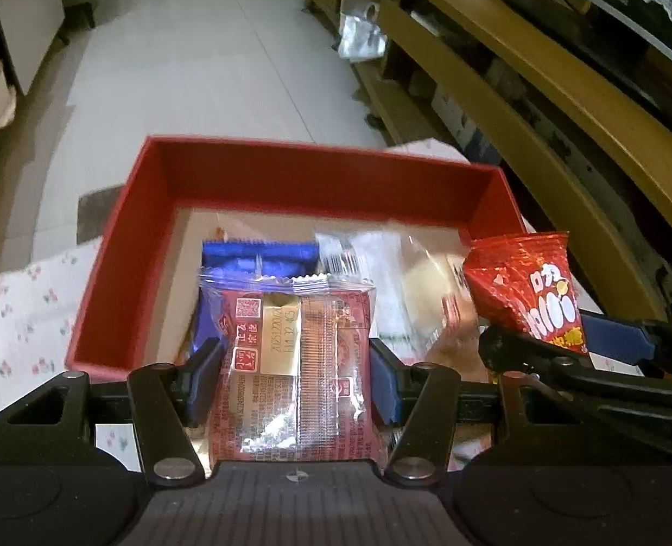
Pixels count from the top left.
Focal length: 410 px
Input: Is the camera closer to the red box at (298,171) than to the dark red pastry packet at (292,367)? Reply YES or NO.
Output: NO
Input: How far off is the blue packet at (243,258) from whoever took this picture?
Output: about 25.2 centimeters
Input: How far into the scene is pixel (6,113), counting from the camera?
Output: about 58.0 centimeters
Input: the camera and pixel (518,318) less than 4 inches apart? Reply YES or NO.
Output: NO
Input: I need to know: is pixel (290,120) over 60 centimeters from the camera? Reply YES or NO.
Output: YES
